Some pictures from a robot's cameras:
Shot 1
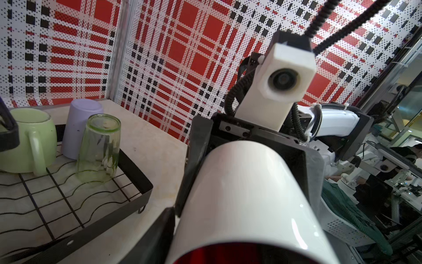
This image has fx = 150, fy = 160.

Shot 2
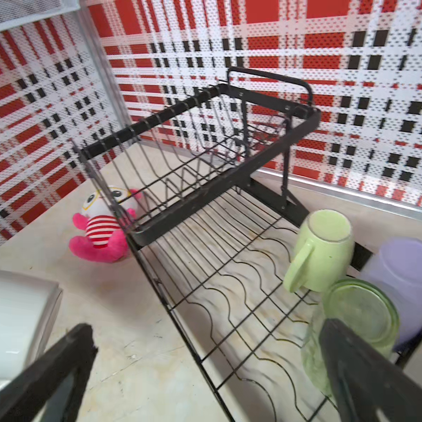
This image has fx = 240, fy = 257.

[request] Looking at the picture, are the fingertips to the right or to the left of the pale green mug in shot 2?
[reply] left
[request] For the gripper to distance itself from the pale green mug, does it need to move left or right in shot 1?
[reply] right
